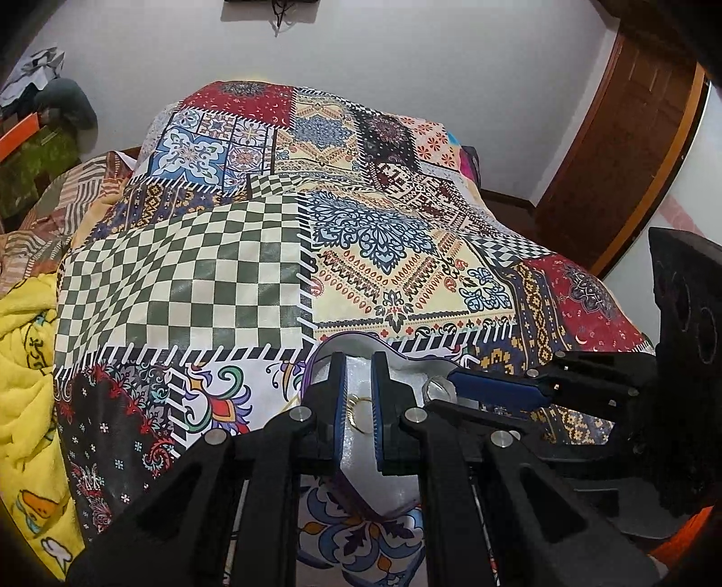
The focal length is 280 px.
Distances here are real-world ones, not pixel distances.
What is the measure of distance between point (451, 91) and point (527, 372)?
1536 millimetres

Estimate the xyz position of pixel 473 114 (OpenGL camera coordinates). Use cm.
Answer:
(63.6, 100.7, -125.6)

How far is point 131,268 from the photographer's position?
16.4cm

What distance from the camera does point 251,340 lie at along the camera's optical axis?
0.158 meters

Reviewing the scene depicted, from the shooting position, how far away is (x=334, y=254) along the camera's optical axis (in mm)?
197

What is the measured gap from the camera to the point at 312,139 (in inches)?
18.39

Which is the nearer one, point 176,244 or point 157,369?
point 157,369

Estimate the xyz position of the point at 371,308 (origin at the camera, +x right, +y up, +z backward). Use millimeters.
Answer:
(6, -12, -186)

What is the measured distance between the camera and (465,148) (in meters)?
1.365

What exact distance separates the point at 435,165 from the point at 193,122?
520 millimetres

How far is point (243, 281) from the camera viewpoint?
16.9cm

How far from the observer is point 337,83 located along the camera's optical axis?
102.1cm

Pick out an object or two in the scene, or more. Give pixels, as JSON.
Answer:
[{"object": "wooden door", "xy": [632, 149]}, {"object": "yellow blanket", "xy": [27, 361]}, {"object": "gold ring", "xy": [358, 413]}]

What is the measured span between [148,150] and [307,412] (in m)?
0.488

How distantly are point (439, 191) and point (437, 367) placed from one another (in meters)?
0.474

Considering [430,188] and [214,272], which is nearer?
[214,272]

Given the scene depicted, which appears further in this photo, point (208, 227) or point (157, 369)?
point (208, 227)

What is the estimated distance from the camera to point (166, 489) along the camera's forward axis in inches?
1.57
